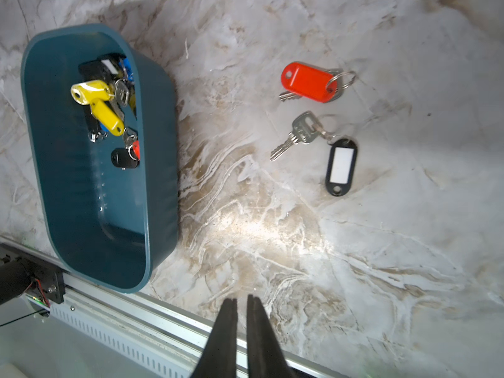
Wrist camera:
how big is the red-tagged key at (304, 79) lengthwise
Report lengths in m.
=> 0.049
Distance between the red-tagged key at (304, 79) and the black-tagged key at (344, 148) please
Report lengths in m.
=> 0.066
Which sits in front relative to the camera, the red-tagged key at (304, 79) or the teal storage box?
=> red-tagged key
